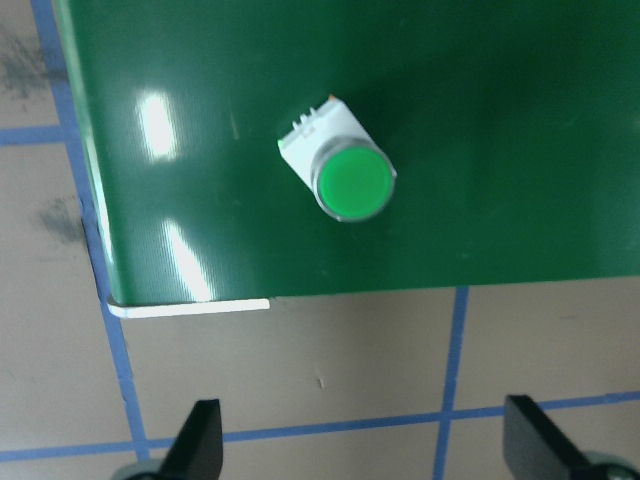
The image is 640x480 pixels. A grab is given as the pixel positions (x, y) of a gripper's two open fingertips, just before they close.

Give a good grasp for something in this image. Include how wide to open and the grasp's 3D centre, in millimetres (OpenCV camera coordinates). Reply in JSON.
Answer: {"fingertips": [[289, 199], [384, 113]], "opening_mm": 55, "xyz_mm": [4, -35, 201]}

